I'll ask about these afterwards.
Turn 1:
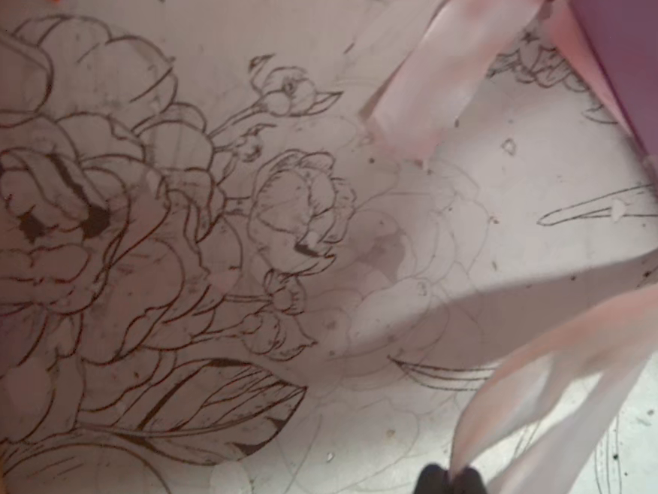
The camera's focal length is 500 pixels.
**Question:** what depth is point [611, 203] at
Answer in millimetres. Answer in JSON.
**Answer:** {"value_mm": 133}

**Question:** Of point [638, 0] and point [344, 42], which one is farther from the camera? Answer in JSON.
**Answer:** {"value": "point [344, 42]"}

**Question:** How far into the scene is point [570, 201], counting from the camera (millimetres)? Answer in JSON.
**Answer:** {"value_mm": 135}

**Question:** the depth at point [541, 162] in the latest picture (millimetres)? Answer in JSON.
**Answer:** {"value_mm": 135}

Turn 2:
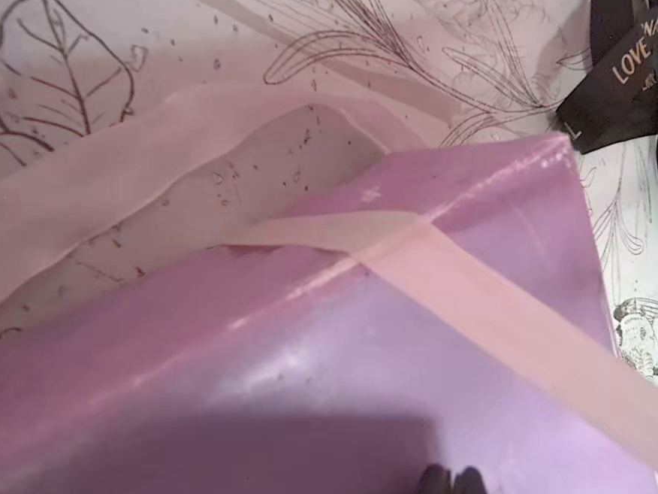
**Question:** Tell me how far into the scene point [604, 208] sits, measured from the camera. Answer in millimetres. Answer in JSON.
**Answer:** {"value_mm": 268}

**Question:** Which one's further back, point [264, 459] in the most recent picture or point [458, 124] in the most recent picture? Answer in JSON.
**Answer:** {"value": "point [458, 124] in the most recent picture"}

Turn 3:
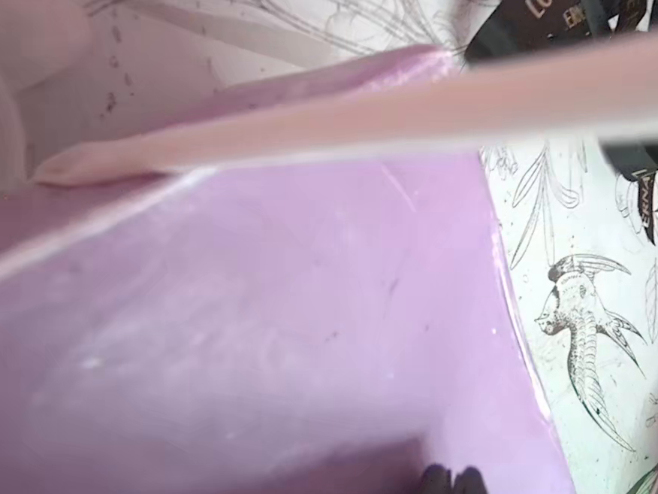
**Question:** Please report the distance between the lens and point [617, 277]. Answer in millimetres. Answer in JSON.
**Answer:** {"value_mm": 308}

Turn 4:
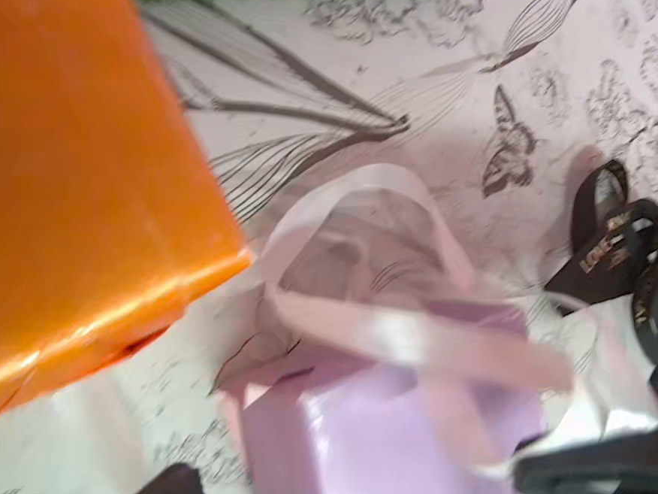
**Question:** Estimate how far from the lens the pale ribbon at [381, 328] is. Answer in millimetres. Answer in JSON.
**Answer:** {"value_mm": 210}

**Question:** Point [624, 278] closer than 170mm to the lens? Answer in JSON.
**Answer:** {"value": false}

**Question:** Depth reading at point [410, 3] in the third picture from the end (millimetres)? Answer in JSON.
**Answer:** {"value_mm": 194}

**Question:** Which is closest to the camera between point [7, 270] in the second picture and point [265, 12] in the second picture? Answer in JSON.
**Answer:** {"value": "point [7, 270] in the second picture"}

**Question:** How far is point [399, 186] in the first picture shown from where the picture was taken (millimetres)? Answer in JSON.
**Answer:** {"value_mm": 141}

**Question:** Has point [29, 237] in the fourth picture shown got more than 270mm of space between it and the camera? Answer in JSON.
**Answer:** {"value": false}

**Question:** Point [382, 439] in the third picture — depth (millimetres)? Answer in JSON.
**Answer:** {"value_mm": 94}

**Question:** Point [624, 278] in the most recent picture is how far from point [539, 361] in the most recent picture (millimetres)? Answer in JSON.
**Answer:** {"value_mm": 319}

